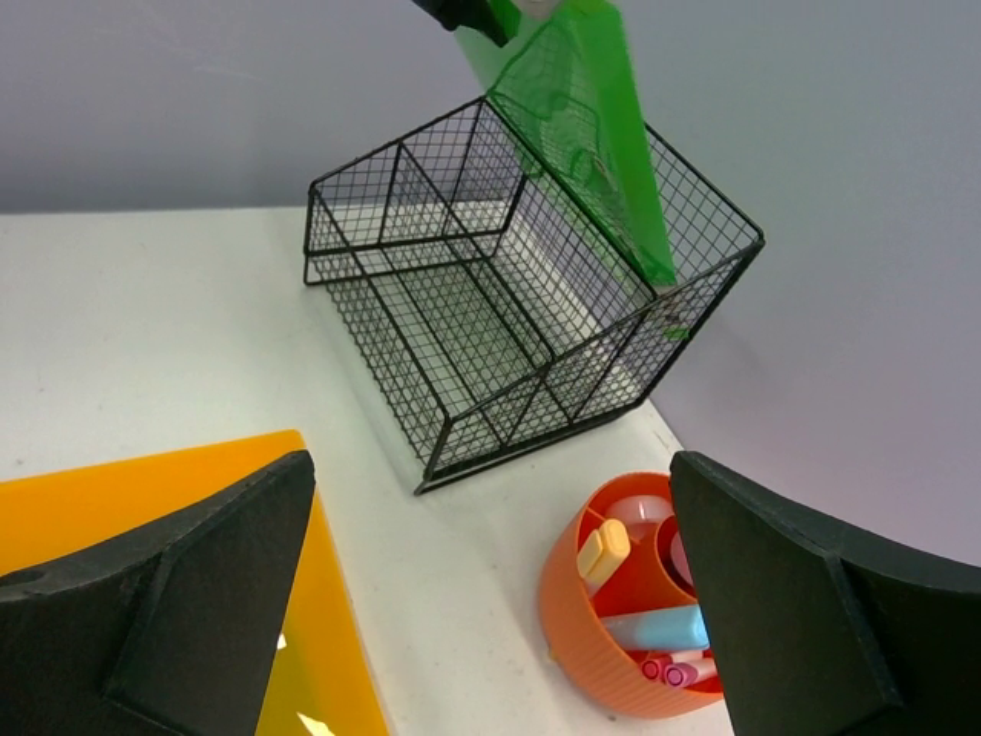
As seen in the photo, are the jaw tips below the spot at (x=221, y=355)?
yes

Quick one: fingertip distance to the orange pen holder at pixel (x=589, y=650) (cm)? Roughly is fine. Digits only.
27

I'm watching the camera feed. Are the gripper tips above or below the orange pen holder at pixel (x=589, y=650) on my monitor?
above

